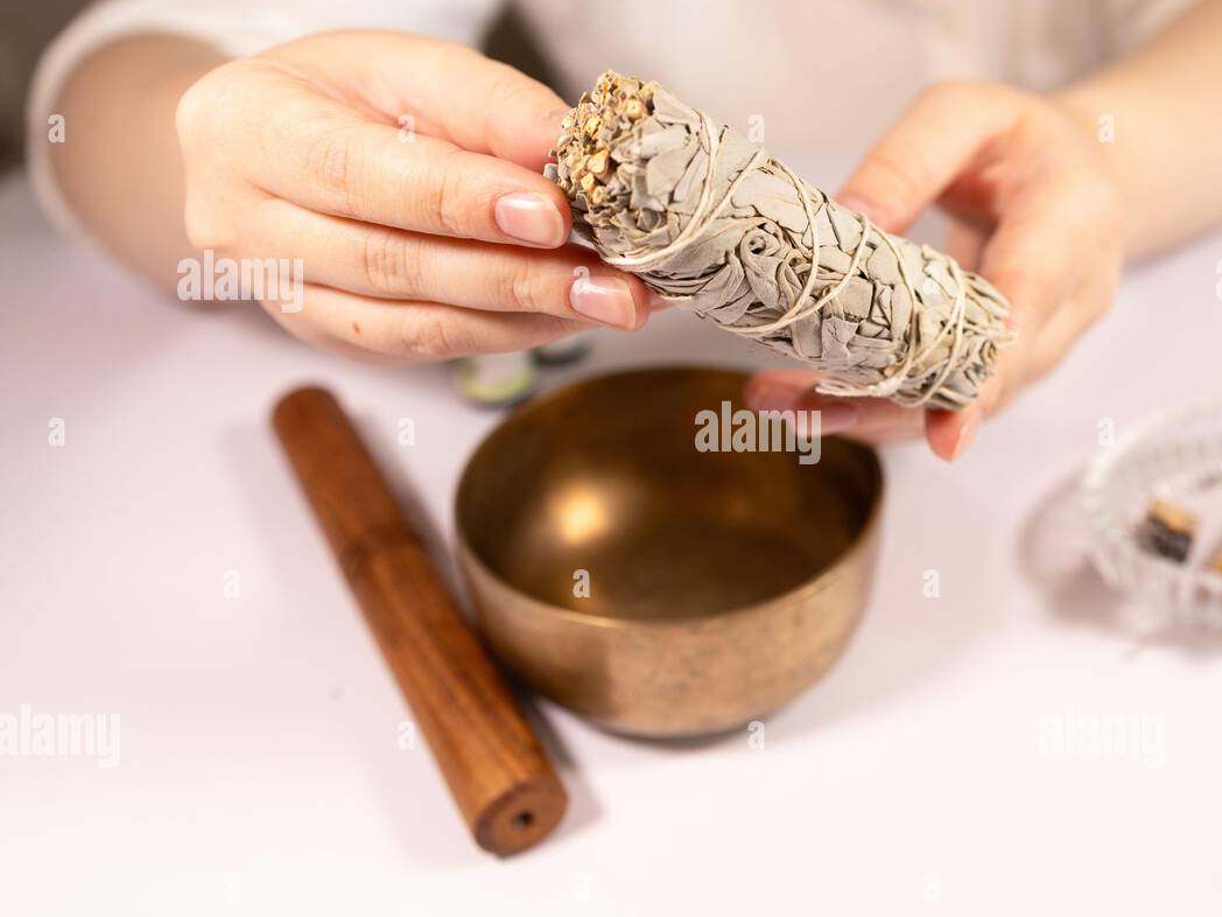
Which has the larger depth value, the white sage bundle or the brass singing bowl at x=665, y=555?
The brass singing bowl
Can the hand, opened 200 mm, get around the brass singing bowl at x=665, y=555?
Yes
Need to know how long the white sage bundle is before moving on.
97 mm
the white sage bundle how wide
32 mm
